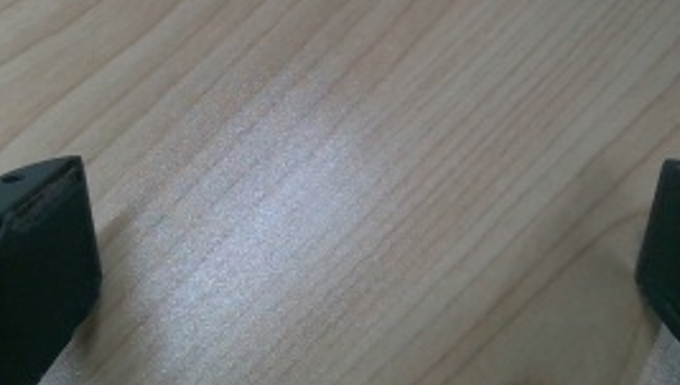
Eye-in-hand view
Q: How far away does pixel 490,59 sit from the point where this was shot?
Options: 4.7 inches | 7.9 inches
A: 4.7 inches
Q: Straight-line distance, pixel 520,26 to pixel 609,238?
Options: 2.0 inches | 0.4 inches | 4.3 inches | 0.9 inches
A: 2.0 inches
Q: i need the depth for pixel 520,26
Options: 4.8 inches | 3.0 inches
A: 4.8 inches
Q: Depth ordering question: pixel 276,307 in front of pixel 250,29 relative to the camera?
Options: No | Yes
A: Yes
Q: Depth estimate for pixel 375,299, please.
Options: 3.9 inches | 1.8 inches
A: 3.9 inches
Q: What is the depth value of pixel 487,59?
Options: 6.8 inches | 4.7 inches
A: 4.7 inches
